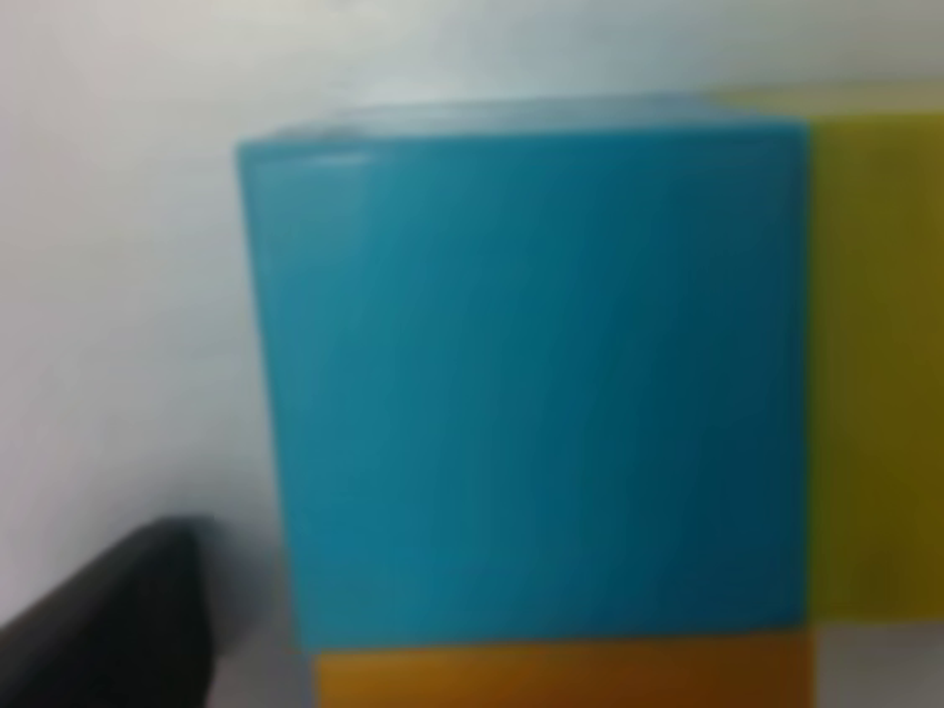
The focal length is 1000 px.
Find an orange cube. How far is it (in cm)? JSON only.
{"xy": [561, 678], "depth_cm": 7.9}
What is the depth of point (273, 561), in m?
0.122
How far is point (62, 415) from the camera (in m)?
0.115
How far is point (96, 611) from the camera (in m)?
0.095
